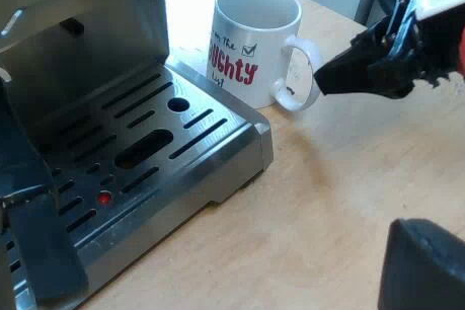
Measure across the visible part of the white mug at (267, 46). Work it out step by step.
True size: about 10.1 cm
Edge pixels: (210, 41), (319, 51)
Size in the image = sqrt((319 - 210)^2 + (51 - 41)^2) = 109 px
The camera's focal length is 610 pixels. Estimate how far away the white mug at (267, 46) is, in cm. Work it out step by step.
Depth = focal length * true size / size in the image = 610 * 10.1 / 109 = 56.5 cm
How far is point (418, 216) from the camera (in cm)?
51.6
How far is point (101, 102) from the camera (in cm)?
50.6
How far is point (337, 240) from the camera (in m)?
0.49
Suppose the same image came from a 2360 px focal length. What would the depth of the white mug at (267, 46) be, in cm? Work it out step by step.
Depth = focal length * true size / size in the image = 2360 * 10.1 / 109 = 218.7 cm
